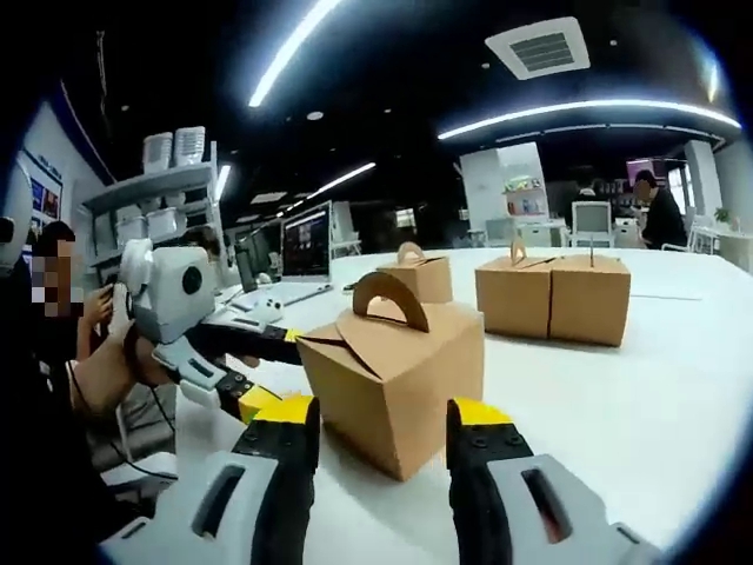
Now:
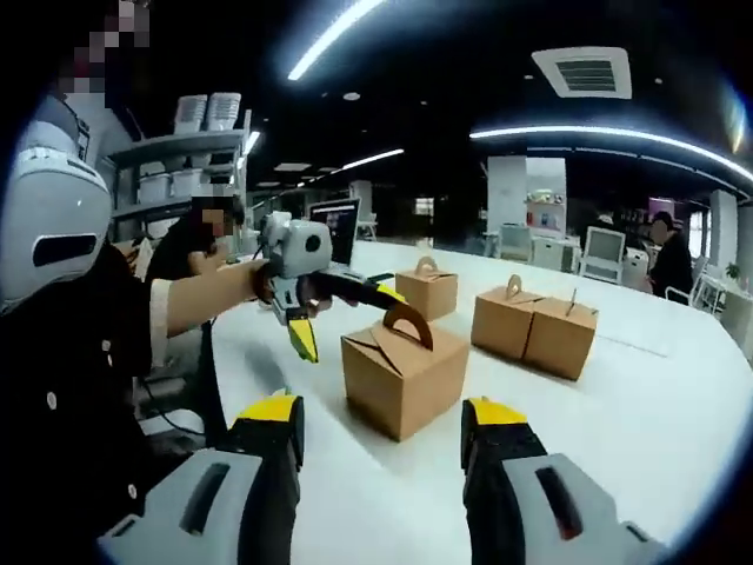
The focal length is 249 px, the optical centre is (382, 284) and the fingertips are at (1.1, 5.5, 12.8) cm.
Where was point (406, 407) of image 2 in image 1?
[398, 426]
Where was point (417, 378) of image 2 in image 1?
[406, 377]
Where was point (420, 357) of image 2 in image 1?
[410, 344]
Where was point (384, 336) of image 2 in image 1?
[354, 327]
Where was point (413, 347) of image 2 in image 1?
[398, 333]
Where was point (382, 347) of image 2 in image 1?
[349, 341]
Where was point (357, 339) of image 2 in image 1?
[314, 336]
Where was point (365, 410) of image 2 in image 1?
[351, 441]
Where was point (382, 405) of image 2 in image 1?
[367, 429]
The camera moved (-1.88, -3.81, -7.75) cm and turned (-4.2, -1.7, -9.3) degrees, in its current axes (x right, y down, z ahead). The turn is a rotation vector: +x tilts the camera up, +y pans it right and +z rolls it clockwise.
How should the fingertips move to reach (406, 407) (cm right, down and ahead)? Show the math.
Match in image 1: (398, 426)
Lens distortion: too large to triangulate
Depth ~ 19.2 cm
Right of the camera ~ 2.0 cm
Down from the camera ~ 10.5 cm
From the fingertips = (right, down, depth) - fingertips = (2.0, 10.5, 19.2) - (1.1, 5.5, 12.8) = (0.9, 5.0, 6.4) cm
Would closing now pinch that exact spot? no
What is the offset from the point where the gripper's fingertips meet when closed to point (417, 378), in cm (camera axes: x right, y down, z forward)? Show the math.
Match in image 1: (406, 377)
Lens distortion: too large to triangulate
Depth ~ 19.1 cm
Right of the camera ~ 2.8 cm
Down from the camera ~ 7.7 cm
From the fingertips = (right, down, depth) - fingertips = (2.8, 7.7, 19.1) - (1.1, 5.5, 12.8) = (1.7, 2.2, 6.3) cm
Would closing now pinch that exact spot? no
